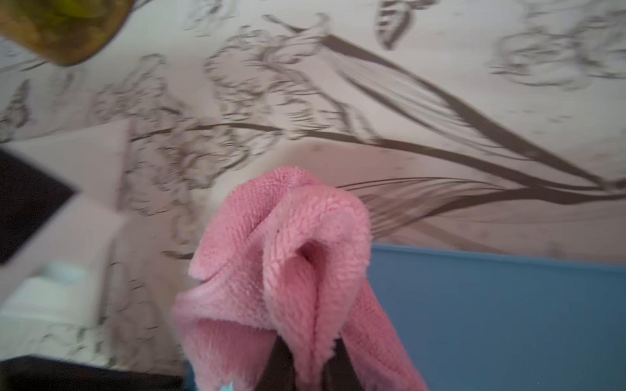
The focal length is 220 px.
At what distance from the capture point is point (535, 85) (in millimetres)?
128

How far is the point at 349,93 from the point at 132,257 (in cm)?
19.8

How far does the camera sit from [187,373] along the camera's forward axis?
13.9 cm

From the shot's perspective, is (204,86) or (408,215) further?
(204,86)

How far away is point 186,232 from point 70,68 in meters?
0.237

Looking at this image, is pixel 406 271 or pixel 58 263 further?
pixel 406 271

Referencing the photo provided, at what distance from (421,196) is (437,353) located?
0.077m

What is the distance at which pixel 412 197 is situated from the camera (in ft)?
0.429

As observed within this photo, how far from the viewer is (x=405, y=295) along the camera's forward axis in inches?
4.77

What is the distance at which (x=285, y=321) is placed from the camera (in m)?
0.067

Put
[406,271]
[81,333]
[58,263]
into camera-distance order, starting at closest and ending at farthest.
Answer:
[58,263] → [406,271] → [81,333]

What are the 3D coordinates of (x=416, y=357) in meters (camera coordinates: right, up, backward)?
(0.057, -0.080, -0.114)

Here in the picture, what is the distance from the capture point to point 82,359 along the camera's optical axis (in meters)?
0.161

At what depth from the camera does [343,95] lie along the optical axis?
0.508 feet

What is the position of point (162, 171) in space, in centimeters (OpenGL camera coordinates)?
(-11.8, 1.6, -17.9)

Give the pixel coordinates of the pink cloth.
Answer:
(288,253)

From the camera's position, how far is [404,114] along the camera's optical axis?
5.60 inches

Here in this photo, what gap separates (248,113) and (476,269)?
0.174 meters
